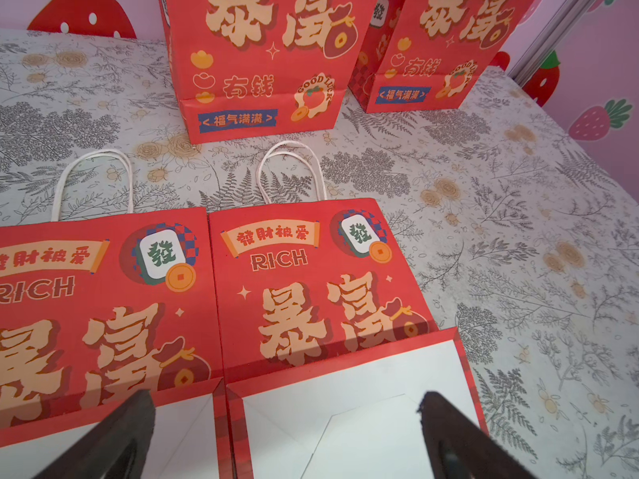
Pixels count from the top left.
Prompt: How far is the flat bags at pixel [66, 311] from point [453, 221]? In cm, please. A rough figure will do. Use a full sentence.
Response: The segment joining the flat bags at pixel [66, 311] and point [453, 221] has a length of 42 cm.

Prompt: Is point [233, 319] less than 40 cm away from where the picture was taken? Return a boolean.
Response: true

Prompt: Given point [86, 442] and the flat bags at pixel [66, 311], return the one closer to the camera. Use a full sentence.
Response: Checking point [86, 442] against the flat bags at pixel [66, 311], the one with less depth is point [86, 442].

Prompt: What's the distance between point [86, 442] and point [100, 413]? In cm, please. A rough figure will do. Tell me briefly.
Response: Straight-line distance, point [86, 442] to point [100, 413]: 16 cm.

Prompt: Say the depth of point [338, 91]. In cm, please. A rough figure will do. Use a full sentence.
Response: From the viewpoint of this photo, point [338, 91] is 36 cm away.

